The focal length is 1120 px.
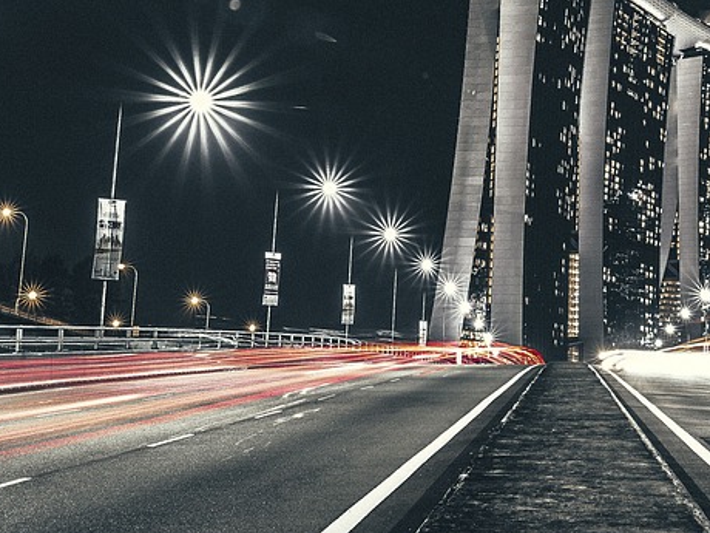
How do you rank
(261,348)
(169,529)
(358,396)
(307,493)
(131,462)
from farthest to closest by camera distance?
1. (261,348)
2. (358,396)
3. (131,462)
4. (307,493)
5. (169,529)

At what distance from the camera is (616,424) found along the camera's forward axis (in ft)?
63.2

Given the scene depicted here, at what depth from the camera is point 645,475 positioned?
480 inches

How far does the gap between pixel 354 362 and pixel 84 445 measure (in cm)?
4625

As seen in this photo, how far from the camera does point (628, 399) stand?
27370 millimetres

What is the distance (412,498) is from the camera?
10.6 metres

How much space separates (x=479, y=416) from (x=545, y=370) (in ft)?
124

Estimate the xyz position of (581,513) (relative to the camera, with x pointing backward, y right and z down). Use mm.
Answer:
(-9602, 1930, 2076)

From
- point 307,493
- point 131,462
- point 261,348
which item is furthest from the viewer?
point 261,348

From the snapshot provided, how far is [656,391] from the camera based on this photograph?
3257cm

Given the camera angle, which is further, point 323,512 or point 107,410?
point 107,410

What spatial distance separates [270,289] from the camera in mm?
69396

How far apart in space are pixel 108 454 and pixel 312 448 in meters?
2.45

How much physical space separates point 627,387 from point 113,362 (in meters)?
19.9

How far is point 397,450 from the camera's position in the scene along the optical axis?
15.0m

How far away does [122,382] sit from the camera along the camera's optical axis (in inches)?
1343

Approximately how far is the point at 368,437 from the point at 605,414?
21.9ft

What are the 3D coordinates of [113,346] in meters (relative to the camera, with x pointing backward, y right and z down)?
(-53.74, -10.31, 3.35)

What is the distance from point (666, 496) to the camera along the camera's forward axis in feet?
34.5

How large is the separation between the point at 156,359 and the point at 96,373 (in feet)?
47.5

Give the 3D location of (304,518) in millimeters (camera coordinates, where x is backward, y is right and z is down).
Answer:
(-9529, -336, 1979)

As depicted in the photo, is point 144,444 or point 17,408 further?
point 17,408

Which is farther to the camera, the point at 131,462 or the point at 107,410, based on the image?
the point at 107,410
